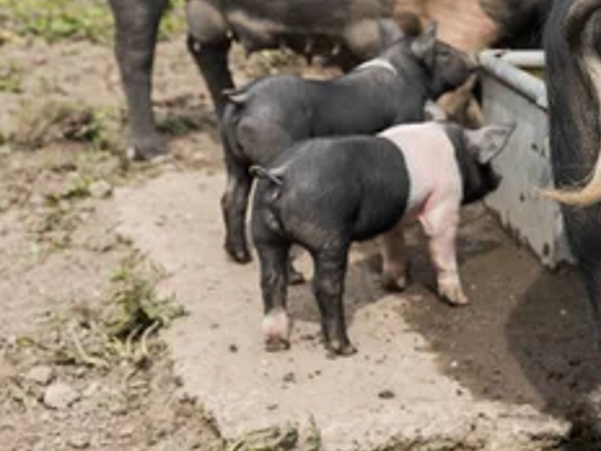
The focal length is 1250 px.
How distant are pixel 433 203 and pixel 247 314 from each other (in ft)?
2.04

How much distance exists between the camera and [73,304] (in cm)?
392

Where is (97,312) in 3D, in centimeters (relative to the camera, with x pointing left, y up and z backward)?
(60, -25, -383)

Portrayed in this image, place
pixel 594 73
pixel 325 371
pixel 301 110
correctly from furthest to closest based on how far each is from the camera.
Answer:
pixel 301 110 > pixel 325 371 > pixel 594 73

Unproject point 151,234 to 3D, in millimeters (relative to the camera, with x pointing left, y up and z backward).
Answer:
(504, -28, -4386)

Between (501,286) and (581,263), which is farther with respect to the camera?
(501,286)

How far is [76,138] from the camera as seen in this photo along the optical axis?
5.71m

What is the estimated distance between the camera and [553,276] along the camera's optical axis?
147 inches

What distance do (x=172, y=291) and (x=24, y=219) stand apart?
3.61ft

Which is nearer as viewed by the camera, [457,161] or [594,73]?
[594,73]

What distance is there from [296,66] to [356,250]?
2.93 m

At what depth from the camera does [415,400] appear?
3001 millimetres

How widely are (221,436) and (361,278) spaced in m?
1.12

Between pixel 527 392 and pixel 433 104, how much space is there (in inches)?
57.5

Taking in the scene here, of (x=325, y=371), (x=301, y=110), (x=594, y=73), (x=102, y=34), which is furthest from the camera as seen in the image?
(x=102, y=34)

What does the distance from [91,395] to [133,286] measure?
57cm

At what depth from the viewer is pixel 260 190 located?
331 cm

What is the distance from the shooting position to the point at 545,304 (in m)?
3.56

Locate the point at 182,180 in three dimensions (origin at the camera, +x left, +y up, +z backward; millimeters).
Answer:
(464, 183, -5068)

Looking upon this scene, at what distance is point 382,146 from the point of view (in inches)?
137

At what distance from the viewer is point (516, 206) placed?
4.07m

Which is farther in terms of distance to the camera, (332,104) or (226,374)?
(332,104)

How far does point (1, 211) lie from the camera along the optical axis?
15.8 feet
